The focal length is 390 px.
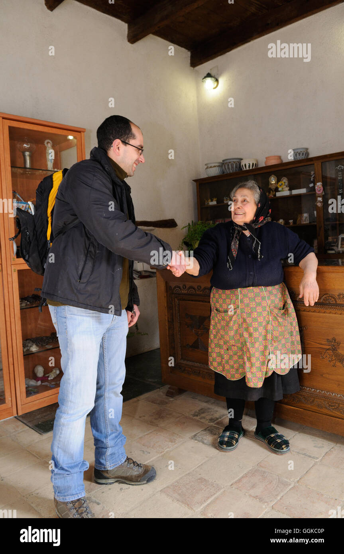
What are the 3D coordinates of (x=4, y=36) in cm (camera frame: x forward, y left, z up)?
(307, 132, 190)

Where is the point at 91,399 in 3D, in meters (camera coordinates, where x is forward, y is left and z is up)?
(1.65, 0.34, -0.52)

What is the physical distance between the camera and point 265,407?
223 centimetres

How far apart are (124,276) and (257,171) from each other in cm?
299

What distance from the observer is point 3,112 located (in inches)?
121

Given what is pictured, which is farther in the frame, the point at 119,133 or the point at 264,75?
the point at 264,75

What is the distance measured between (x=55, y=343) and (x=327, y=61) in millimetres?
3742

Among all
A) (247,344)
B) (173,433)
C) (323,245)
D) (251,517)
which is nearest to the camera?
(251,517)

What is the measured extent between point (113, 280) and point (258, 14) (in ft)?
13.3

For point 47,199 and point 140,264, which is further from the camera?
point 140,264

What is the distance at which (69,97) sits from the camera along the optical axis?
11.6 ft

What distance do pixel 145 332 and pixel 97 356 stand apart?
2.76 m

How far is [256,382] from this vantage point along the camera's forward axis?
2051 millimetres

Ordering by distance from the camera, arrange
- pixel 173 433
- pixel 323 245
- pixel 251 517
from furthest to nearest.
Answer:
pixel 323 245, pixel 173 433, pixel 251 517

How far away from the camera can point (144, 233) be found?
158cm

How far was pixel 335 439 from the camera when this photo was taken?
2254mm

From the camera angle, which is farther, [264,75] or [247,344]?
[264,75]

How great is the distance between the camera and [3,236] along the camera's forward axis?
2697 mm

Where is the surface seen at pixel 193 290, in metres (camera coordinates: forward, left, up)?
(2.72, -0.15, -0.10)

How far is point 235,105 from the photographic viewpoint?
182 inches

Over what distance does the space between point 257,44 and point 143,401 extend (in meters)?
4.02

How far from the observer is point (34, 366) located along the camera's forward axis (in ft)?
9.99
